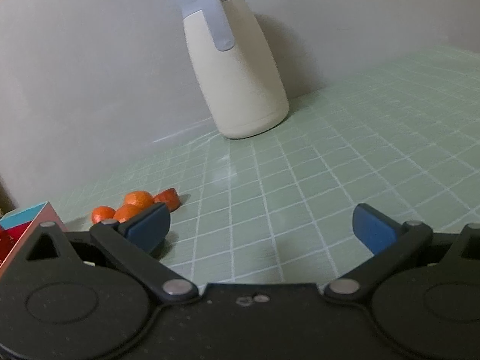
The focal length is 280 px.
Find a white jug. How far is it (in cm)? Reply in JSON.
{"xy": [234, 65], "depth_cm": 39.5}
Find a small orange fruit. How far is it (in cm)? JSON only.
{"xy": [139, 199], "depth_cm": 30.4}
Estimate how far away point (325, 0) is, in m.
0.50
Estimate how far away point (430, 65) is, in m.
0.46
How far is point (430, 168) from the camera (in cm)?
22.4
